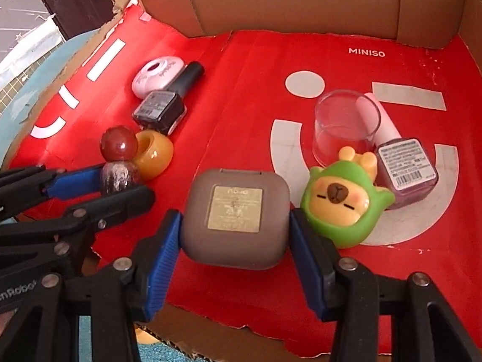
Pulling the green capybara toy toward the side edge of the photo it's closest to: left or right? right
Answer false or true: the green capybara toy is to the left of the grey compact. false
